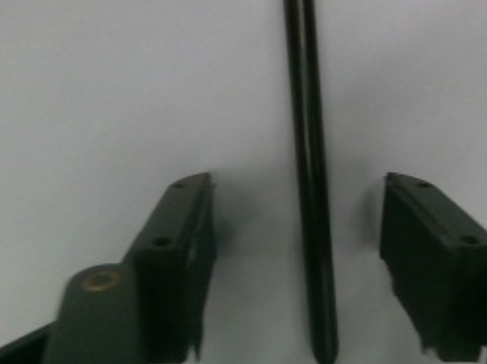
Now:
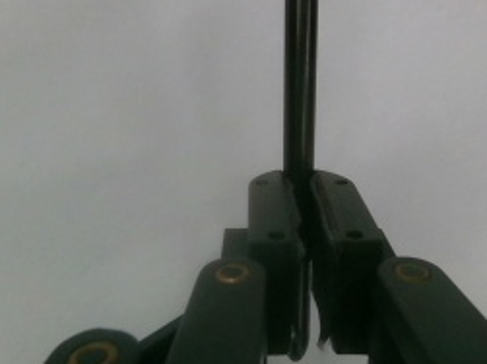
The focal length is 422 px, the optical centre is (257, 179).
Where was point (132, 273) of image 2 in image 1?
hidden
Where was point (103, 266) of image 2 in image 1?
[115, 220]
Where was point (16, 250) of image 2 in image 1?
[9, 201]
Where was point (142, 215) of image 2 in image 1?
[158, 157]
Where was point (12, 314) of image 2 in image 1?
[15, 274]
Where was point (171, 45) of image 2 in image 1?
out of view
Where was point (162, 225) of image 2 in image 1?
[183, 170]
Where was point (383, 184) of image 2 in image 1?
out of view
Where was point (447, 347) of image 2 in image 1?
on the gripper
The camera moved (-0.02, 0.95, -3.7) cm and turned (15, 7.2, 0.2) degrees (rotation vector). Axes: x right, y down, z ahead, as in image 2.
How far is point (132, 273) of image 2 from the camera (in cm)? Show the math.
In image 1: hidden, so can't triangulate
Estimated depth ≈ 13.2 cm
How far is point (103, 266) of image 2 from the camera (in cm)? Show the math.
In image 1: (115, 220)
Lens distortion: small
Without the rotation = (115, 220) rotated by (-15, -7.2, -0.2) degrees = (41, 344)
Disparity in y = 344 - 266 = 78 px
Pixels from centre = 344 - 179 = 165 px
Depth = (focal length × move down - pixels from centre × move ahead) / disparity = (422 × 0.95 - 165 × (-3.7)) / 78 = (400.9 - (-610.5)) / 78 = 1011.4 / 78 = 13.0 cm
